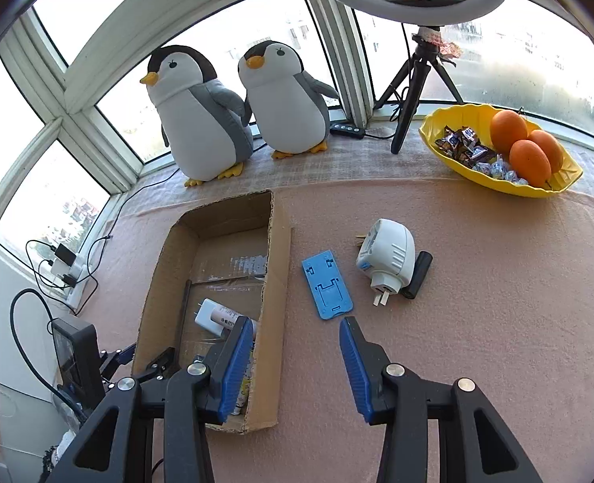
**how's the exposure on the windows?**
The windows are blown out by bright daylight, though the table is still clearly visible.

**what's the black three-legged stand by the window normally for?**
Supporting a camera, light or similar device

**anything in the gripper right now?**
No, both visible blue-tipped grippers look empty.

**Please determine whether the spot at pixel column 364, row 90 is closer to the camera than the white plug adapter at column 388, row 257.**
no

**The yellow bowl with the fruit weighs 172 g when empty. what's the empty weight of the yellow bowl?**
The yellow bowl weighs 172 g empty.

